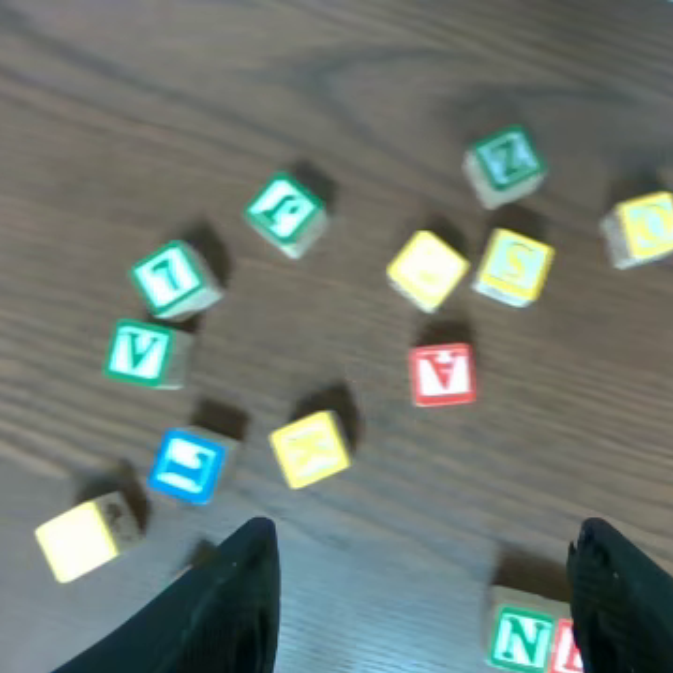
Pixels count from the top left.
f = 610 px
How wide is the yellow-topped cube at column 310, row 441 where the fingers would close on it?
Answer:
about 3.2 centimetres
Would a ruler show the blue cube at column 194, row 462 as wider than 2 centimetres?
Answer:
yes
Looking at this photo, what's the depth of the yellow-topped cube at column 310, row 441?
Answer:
about 30.1 centimetres
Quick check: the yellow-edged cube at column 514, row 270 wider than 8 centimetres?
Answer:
no
